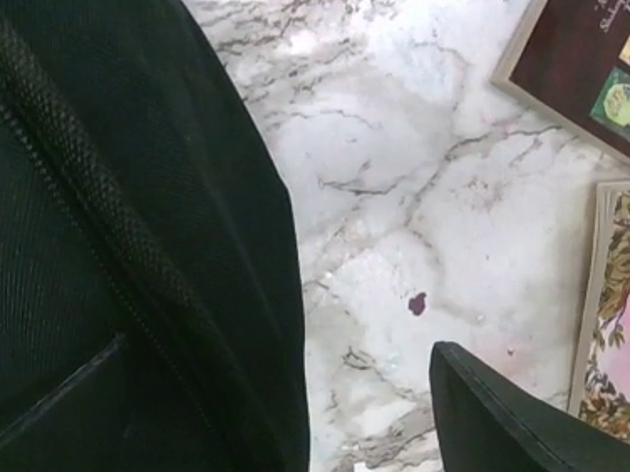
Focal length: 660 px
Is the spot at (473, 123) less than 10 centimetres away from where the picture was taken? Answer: No
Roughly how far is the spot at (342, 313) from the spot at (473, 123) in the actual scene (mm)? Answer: 89
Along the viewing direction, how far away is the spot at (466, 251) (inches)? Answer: 10.4
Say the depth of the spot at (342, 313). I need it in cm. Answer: 25.9
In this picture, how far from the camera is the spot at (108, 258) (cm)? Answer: 13.8
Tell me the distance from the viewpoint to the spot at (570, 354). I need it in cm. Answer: 28.5
